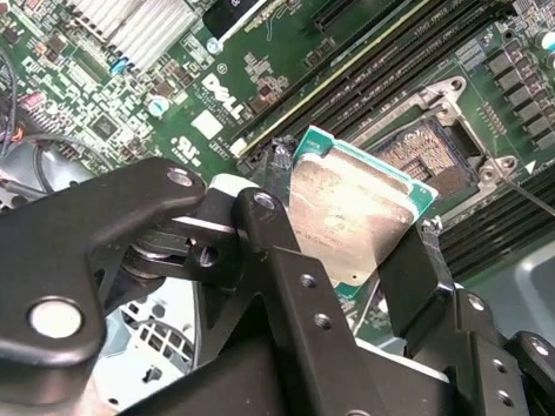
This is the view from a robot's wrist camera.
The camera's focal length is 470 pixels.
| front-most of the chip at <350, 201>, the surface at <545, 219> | chip at <350, 201> |
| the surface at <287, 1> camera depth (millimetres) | 226 |
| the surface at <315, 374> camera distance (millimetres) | 68 |
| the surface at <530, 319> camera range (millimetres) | 247 |
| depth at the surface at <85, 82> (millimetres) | 256 |
